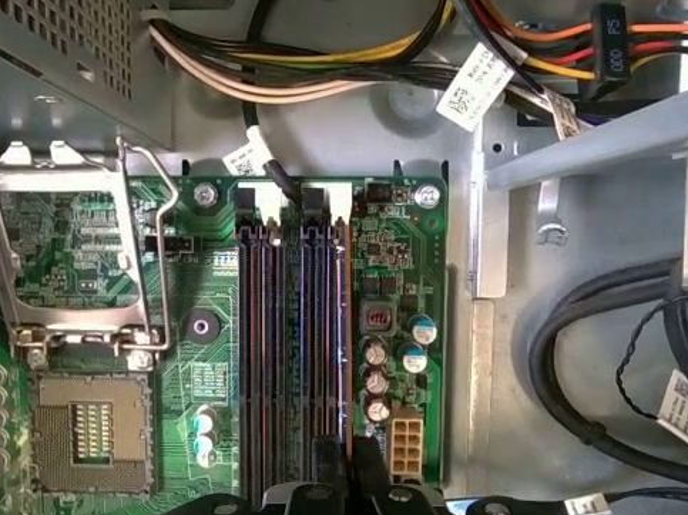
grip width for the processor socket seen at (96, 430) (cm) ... 3.9
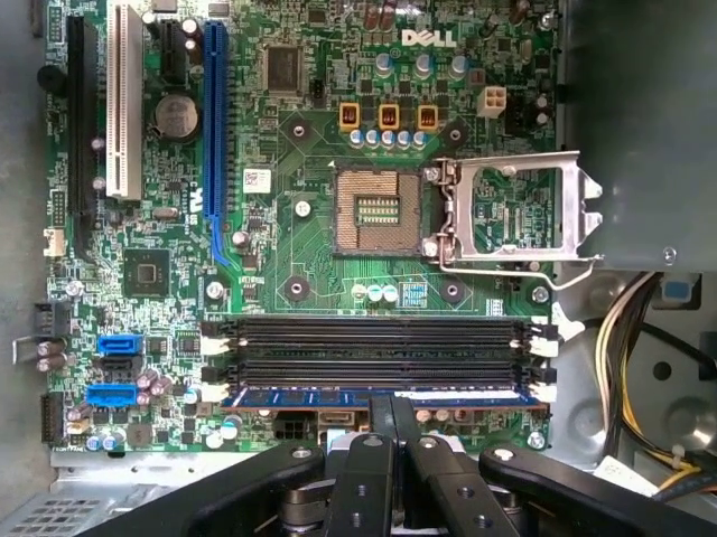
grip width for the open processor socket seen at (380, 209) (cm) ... 4.0
